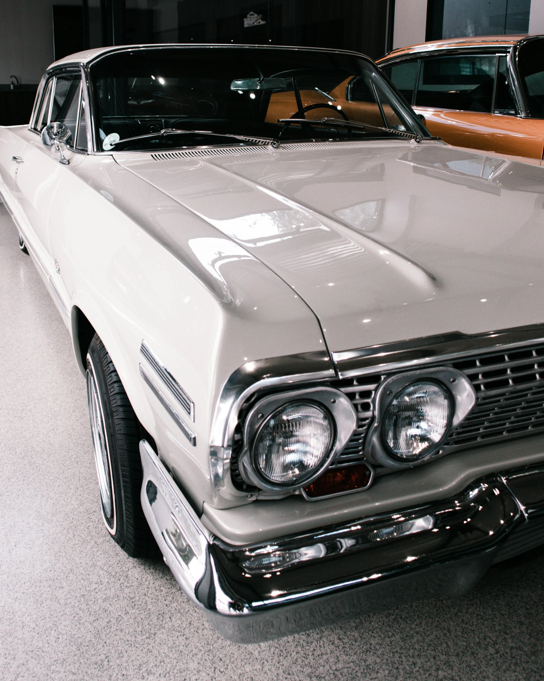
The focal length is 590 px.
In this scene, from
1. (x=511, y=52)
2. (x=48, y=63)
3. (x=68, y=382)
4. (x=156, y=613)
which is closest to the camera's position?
(x=156, y=613)

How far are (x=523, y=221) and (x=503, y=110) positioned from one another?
9.74 ft

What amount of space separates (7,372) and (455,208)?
214cm

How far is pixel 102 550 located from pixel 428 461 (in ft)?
3.34

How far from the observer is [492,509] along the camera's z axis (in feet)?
3.69

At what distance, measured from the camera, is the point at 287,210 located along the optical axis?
151 centimetres

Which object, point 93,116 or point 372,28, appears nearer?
point 93,116

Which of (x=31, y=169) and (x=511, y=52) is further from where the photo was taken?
(x=511, y=52)

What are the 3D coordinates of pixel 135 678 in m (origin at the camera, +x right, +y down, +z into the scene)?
(-0.31, 0.77, 1.34)

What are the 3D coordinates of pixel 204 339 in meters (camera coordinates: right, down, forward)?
(-0.12, 0.00, 1.02)

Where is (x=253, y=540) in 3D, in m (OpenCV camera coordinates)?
(-0.03, 0.35, 1.03)

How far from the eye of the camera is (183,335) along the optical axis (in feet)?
3.52

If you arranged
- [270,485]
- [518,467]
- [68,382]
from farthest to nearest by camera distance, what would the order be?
1. [68,382]
2. [518,467]
3. [270,485]

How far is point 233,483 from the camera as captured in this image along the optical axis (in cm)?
102

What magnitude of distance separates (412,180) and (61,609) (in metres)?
1.58

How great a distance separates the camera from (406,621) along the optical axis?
1.49m

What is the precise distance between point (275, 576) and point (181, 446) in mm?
284

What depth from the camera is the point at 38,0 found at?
25.2ft

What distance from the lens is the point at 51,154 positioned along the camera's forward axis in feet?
8.05

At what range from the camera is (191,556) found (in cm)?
108

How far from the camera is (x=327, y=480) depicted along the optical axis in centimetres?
110

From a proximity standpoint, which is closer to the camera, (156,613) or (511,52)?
(156,613)

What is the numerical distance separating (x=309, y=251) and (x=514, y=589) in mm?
1084
